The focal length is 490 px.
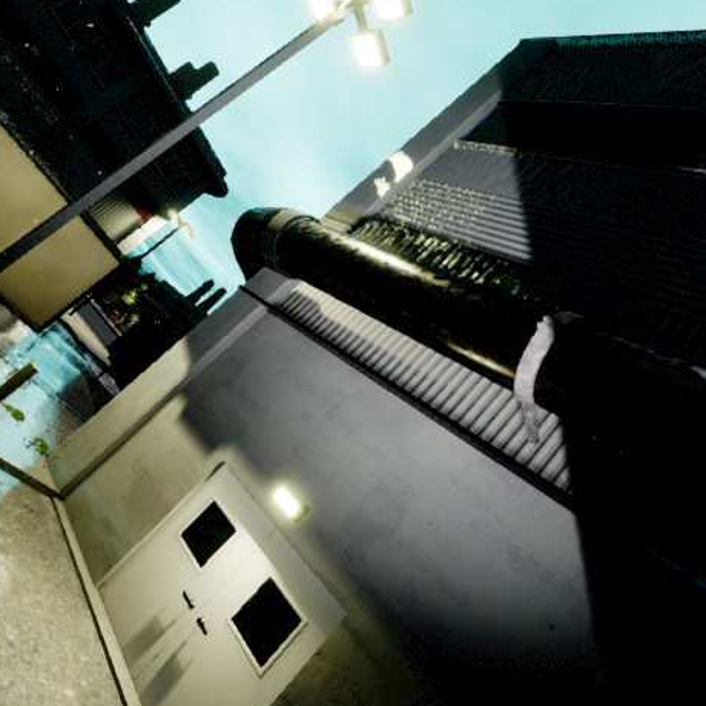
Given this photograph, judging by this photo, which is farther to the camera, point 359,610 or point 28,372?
point 28,372

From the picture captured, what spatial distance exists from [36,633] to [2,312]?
1472 cm

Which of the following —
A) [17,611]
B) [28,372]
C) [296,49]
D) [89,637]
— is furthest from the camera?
[296,49]

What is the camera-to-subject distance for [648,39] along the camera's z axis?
10.9 metres

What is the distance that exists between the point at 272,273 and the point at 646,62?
360 inches

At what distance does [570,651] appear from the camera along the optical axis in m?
5.13

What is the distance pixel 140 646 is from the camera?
643 centimetres

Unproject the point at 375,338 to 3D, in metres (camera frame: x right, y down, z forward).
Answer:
(0.34, -0.27, 8.31)

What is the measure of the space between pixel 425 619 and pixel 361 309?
3920 mm

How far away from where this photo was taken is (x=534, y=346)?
211 inches

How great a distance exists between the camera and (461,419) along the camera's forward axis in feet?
22.7

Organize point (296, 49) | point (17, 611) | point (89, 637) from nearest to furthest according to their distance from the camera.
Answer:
point (17, 611) → point (89, 637) → point (296, 49)

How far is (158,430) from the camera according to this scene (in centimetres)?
859

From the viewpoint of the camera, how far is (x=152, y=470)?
8068mm

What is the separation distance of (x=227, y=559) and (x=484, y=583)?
3.31 meters

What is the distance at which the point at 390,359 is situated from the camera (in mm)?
7927

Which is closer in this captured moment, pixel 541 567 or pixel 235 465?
pixel 541 567

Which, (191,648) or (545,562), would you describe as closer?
(545,562)

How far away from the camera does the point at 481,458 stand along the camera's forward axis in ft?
21.4

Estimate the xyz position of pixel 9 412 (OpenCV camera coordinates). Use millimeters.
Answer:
(-6591, 1128, 8894)

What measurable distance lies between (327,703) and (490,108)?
11.8 meters

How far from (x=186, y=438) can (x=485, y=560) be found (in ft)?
16.4

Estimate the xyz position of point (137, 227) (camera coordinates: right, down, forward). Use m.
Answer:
(-15.01, -8.72, 32.07)
